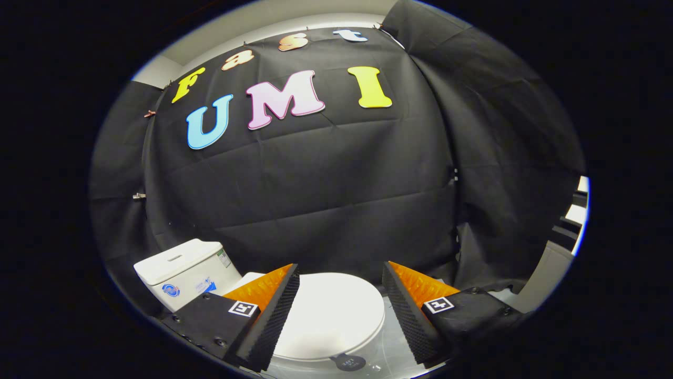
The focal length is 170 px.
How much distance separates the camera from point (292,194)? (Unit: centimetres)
70.9 centimetres
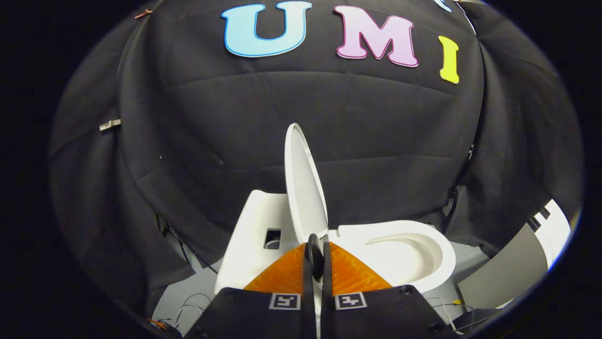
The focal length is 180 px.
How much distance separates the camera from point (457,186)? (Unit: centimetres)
93.0 centimetres
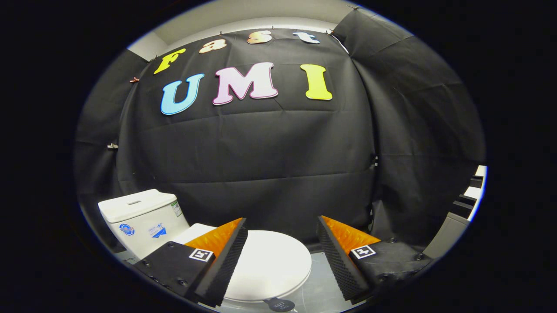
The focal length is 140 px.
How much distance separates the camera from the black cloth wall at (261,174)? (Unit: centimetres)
71.6 centimetres
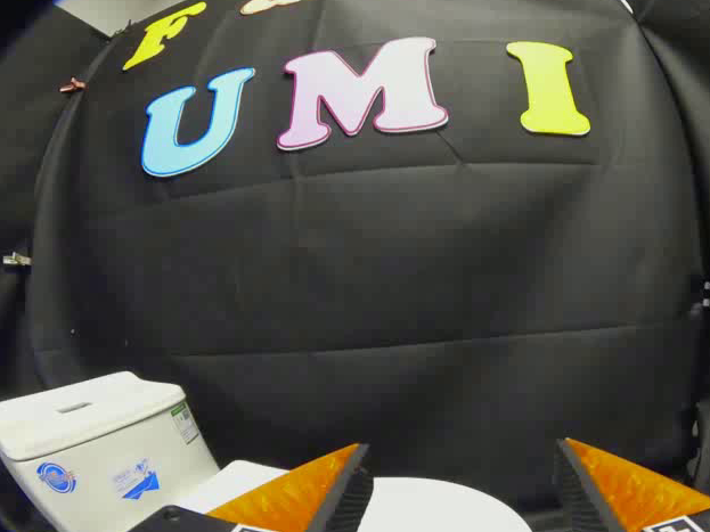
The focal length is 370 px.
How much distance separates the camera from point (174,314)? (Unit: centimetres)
80.2 centimetres
